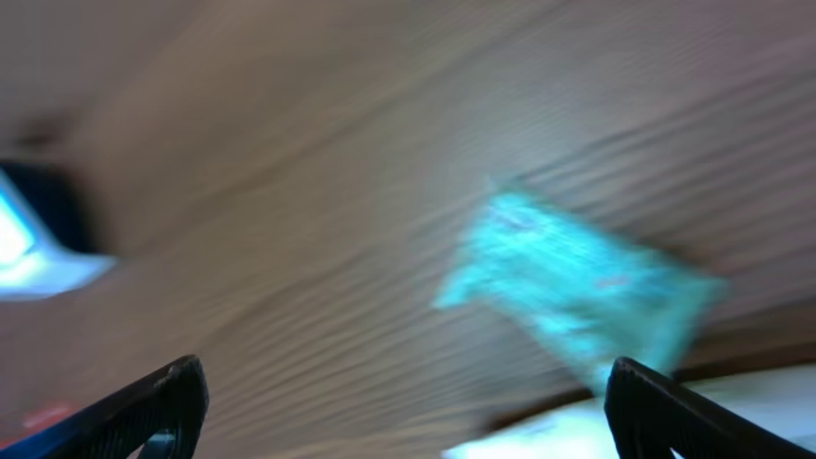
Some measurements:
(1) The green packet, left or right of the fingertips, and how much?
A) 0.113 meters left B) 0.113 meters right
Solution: B
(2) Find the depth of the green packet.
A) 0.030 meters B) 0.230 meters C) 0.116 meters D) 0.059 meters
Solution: B
